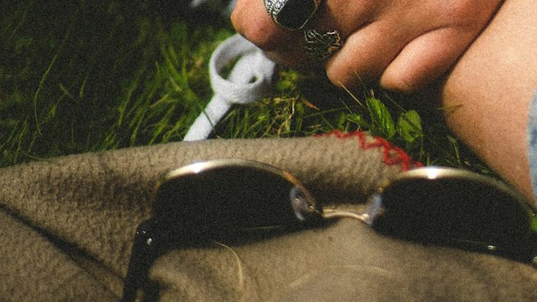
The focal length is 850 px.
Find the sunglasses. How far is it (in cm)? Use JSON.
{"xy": [296, 209], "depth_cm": 29.5}
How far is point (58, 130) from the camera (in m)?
0.379
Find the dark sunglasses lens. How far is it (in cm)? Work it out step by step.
Pixel: (229, 204)
Endpoints: (154, 207), (310, 198)
Span in pixels = sqrt((310 - 154)^2 + (207 - 198)^2) = 156 px
Actual span: about 5.4 cm
Depth = focal length * actual span / span in pixels = 850 * 5.4 / 156 = 29.4 cm
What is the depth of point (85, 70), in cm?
39.1
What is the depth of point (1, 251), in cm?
28.7
